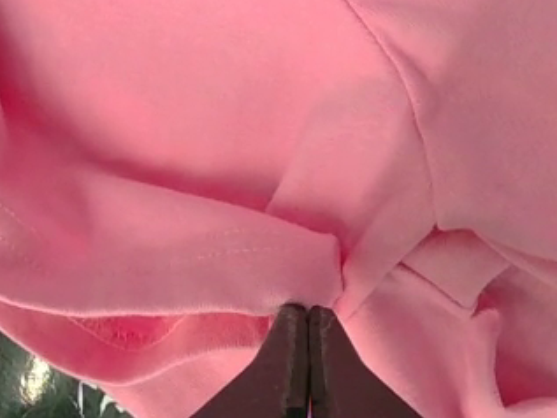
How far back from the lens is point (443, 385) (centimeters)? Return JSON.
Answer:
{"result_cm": 16.7}
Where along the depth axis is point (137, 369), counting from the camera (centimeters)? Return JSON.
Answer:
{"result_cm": 18.7}
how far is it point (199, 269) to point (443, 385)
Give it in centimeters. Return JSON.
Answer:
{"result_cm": 6.6}
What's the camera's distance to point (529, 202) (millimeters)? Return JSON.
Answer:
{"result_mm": 140}
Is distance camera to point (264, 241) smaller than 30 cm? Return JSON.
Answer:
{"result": true}
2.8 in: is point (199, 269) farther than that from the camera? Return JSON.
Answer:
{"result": true}
